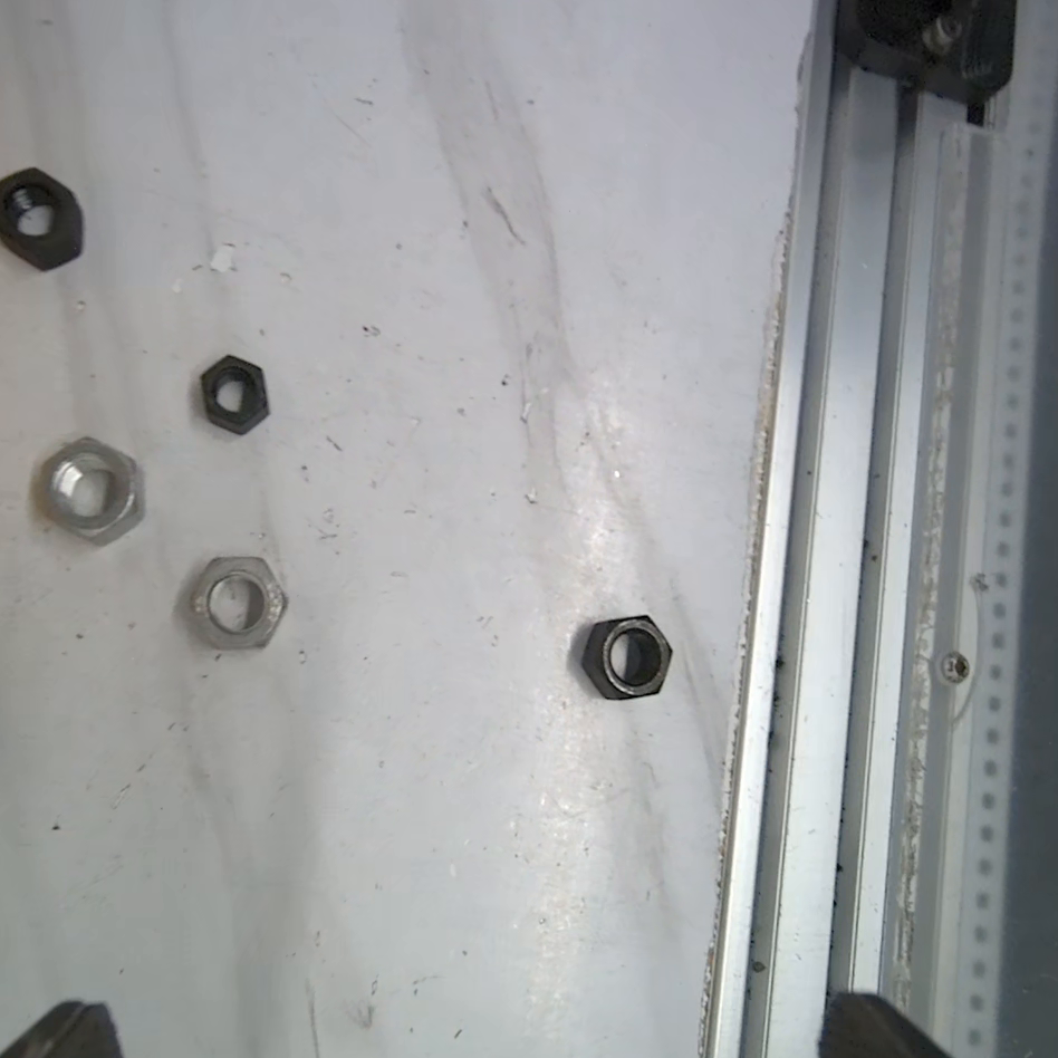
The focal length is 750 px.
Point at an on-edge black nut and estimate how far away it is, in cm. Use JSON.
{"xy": [623, 646], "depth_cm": 23.5}
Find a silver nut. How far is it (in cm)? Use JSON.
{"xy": [236, 600], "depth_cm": 21.6}
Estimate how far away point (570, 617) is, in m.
0.241
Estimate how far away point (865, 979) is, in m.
0.255
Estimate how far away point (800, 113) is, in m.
0.273
